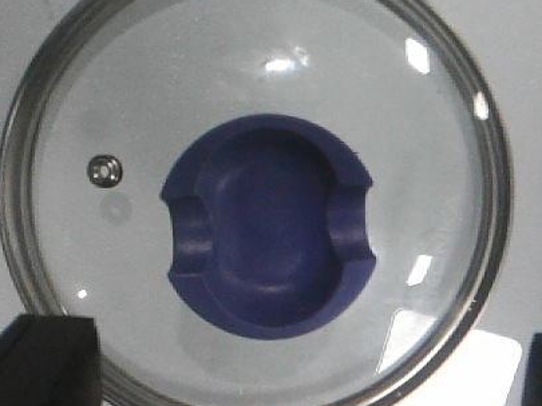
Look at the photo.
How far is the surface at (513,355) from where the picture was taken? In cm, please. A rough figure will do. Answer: 24 centimeters.
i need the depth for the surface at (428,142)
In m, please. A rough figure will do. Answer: 0.23 meters.
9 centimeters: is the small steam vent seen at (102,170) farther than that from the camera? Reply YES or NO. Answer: YES.
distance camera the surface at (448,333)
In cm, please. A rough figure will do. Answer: 24 centimeters.
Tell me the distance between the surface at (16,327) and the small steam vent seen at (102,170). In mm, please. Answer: 112 millimeters.
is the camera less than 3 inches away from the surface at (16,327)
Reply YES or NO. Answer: NO.
